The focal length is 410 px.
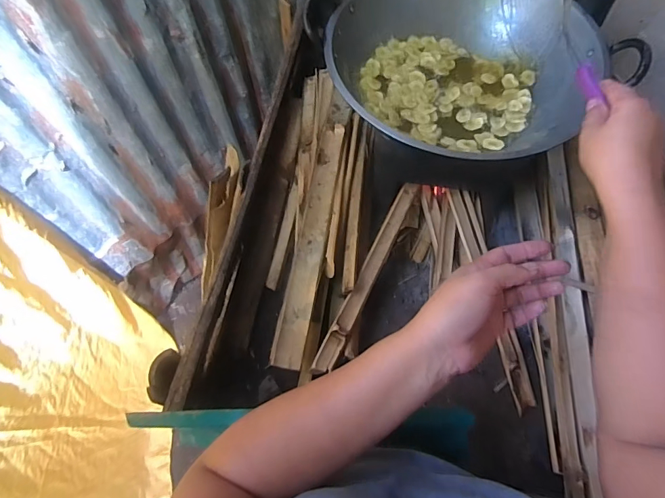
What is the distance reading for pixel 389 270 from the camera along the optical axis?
2.521ft

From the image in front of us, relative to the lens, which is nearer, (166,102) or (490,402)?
(490,402)

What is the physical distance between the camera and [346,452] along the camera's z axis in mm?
343

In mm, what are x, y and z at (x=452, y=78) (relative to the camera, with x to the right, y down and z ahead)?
(200, -287, 697)

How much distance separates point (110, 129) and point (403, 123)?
0.62 meters

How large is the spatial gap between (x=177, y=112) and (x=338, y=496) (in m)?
0.91

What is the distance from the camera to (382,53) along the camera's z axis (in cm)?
71.8

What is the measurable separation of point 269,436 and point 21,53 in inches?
27.48

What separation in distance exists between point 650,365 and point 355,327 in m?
0.39

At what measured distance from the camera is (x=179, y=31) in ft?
2.73

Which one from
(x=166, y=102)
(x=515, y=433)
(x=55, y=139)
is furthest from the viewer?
(x=166, y=102)

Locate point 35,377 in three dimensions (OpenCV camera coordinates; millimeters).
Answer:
(-639, 276, 872)

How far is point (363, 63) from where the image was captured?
0.70 m

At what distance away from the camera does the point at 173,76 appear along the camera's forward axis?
894mm

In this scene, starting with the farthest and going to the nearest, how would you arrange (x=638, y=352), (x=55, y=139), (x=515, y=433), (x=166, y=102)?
(x=166, y=102), (x=55, y=139), (x=515, y=433), (x=638, y=352)

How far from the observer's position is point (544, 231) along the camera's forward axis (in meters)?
0.76

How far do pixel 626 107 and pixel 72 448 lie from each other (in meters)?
1.25

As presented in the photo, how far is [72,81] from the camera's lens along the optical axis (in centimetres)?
74.1

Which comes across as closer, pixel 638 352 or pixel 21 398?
pixel 638 352

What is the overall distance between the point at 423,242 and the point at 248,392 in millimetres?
412

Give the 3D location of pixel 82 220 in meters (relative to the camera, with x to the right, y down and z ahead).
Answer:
(-0.582, -0.065, 0.946)

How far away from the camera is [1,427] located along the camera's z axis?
0.79 m
